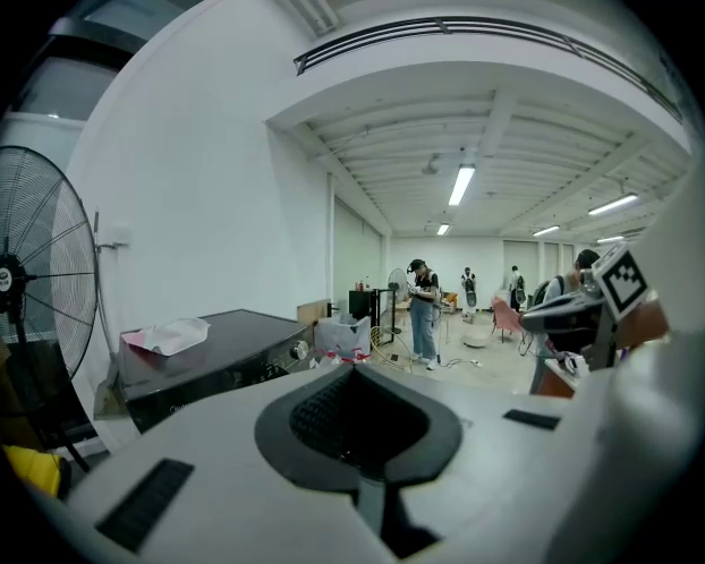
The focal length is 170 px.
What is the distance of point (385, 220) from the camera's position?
5.064 m

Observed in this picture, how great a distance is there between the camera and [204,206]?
0.810 meters

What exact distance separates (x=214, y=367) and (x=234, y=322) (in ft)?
1.211

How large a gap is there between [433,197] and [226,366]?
4.029 meters

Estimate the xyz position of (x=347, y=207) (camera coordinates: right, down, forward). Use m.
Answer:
(-0.098, -1.432, 3.133)

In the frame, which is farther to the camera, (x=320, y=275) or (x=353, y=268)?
(x=353, y=268)

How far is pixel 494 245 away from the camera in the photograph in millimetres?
4994

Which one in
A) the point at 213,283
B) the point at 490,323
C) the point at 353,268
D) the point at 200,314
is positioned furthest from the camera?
the point at 490,323

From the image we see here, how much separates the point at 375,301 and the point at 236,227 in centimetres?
240.7

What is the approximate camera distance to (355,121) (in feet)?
4.723

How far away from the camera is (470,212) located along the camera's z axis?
370.2 centimetres

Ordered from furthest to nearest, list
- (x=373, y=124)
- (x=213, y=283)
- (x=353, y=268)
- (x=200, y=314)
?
(x=353, y=268) → (x=373, y=124) → (x=213, y=283) → (x=200, y=314)

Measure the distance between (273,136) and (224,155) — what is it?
1.998 ft

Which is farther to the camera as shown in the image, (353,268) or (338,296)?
(353,268)

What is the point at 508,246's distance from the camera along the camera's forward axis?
191.27 inches

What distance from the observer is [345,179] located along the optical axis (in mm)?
2491

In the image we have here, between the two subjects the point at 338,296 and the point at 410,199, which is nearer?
the point at 338,296

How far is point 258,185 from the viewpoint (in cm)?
117.8

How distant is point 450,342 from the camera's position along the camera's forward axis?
3.073m

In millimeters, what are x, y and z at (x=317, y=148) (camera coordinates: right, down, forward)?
(-410, -1588, 1710)

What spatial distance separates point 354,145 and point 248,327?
2.353 metres

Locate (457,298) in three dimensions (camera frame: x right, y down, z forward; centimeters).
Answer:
(362.8, 57.8, 538.9)

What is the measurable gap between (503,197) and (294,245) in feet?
13.287
